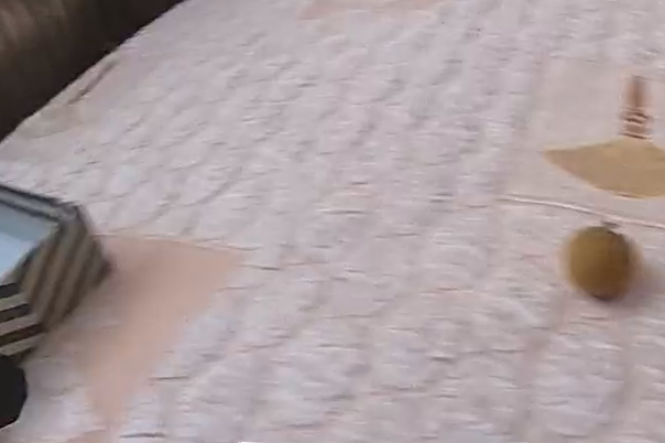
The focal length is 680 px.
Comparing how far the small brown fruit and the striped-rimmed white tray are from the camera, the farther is the striped-rimmed white tray.
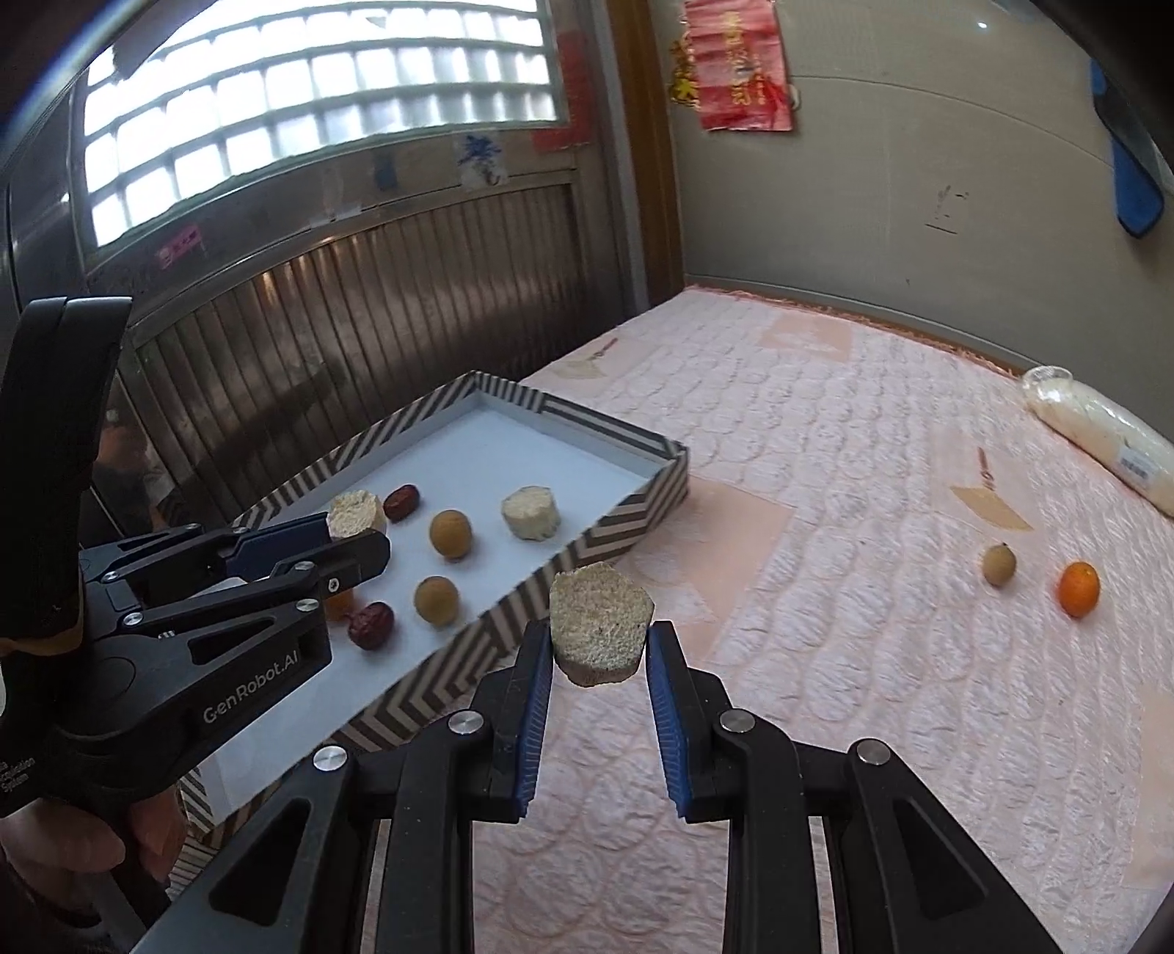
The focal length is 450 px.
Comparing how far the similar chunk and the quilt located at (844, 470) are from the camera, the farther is the quilt.
